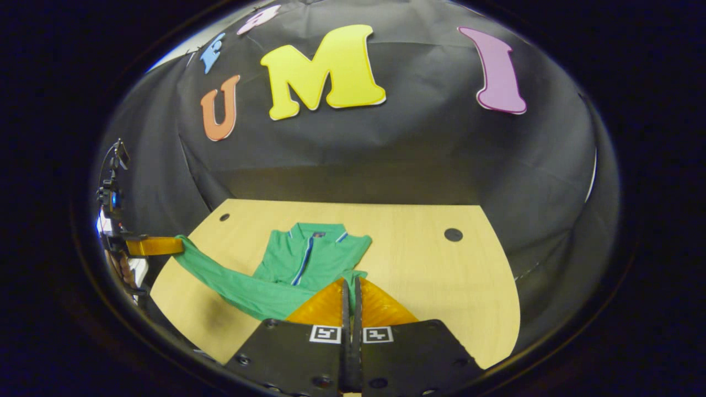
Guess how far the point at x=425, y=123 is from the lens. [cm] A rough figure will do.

34

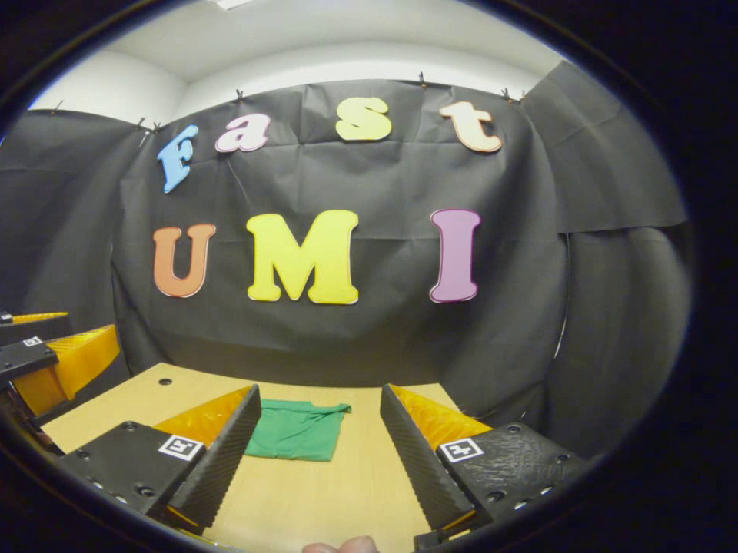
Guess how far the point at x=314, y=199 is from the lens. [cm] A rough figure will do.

73

